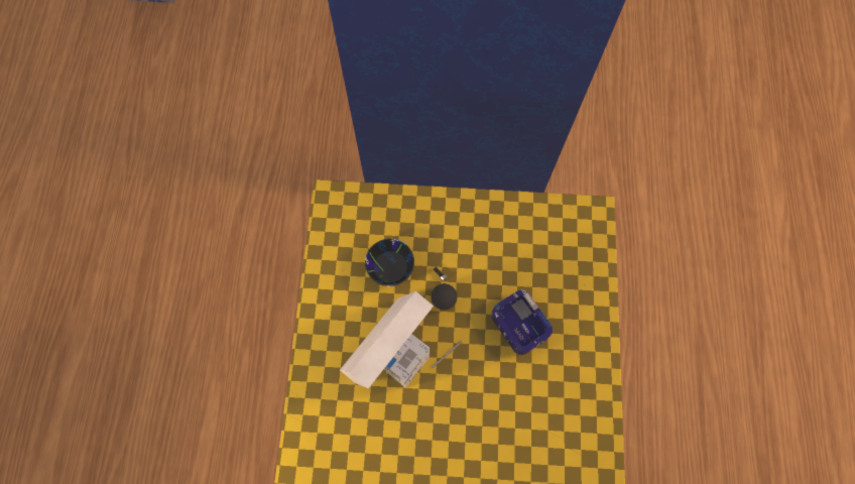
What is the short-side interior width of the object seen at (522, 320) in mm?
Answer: 50 millimetres
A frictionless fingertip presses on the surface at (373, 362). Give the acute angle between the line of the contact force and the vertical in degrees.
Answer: 16 deg
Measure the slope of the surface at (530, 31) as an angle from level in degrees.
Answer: 90 deg
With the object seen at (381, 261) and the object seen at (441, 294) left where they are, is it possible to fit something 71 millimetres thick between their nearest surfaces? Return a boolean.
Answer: False
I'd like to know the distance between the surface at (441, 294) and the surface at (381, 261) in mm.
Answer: 125 millimetres
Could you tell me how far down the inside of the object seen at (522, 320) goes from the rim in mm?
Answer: 20 millimetres
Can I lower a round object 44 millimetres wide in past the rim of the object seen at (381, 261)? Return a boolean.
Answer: True
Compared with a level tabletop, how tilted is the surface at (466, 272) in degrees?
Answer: 0 deg
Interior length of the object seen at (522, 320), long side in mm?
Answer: 70 millimetres
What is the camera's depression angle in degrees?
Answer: 70 deg
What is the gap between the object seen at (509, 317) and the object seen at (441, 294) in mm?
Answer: 59 millimetres
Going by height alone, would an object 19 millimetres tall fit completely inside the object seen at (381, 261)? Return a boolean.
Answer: True
